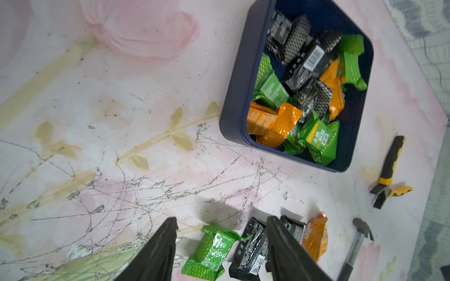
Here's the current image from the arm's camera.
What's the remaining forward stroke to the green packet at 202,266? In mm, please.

approximately 41 millimetres

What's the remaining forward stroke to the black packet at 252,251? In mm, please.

approximately 64 millimetres

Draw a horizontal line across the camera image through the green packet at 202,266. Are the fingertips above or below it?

above

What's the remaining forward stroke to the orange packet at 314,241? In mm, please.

approximately 94 millimetres

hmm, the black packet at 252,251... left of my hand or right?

right

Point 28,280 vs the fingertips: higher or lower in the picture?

lower

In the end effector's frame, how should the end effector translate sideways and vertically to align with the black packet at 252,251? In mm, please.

right: 42 millimetres and down: 140 millimetres

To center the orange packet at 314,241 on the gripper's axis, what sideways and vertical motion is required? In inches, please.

right: 6 inches and down: 7 inches

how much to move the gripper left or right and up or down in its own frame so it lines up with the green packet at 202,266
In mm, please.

left: 23 millimetres and down: 128 millimetres

